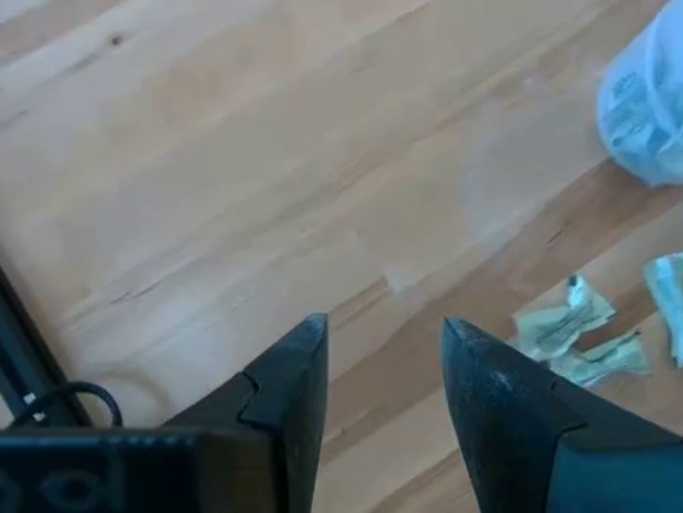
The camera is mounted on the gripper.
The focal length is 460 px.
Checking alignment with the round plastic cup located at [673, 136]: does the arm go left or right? right
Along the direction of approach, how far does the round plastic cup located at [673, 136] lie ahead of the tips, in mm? 119
